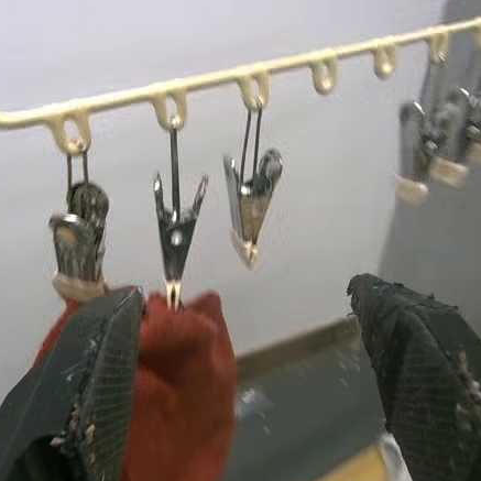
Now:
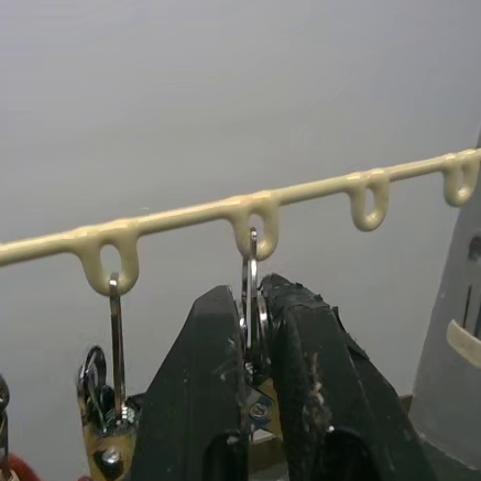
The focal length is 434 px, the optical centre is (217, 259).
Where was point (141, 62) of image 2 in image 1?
out of view
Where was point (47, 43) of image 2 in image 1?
out of view
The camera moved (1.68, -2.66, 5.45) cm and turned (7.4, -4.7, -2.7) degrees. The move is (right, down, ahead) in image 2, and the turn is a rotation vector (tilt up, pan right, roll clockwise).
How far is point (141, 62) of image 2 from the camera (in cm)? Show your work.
In image 1: out of view, so can't triangulate
Depth by eye ~ 60.5 cm
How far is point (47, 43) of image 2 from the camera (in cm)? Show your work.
In image 1: out of view, so can't triangulate
Depth by eye ~ 55.3 cm
